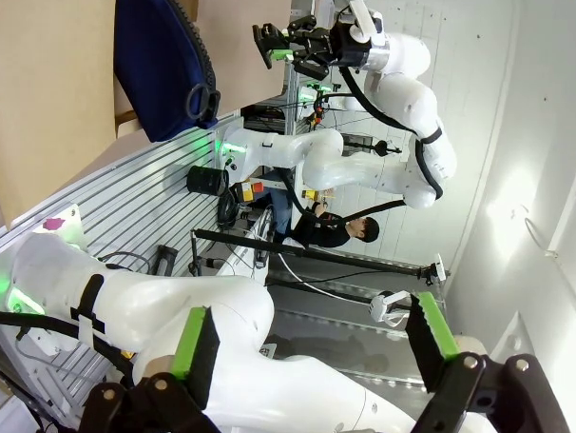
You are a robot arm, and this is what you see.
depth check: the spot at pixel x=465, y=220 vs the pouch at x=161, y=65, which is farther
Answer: the spot at pixel x=465, y=220
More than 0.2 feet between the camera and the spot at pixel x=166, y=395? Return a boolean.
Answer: true
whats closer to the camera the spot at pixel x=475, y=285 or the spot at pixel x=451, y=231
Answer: the spot at pixel x=475, y=285
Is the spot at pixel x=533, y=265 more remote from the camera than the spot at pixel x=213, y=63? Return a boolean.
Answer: true
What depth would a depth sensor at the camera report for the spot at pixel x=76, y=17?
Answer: 0.7 feet
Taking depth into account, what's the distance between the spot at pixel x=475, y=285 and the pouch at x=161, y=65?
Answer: 11.2 feet
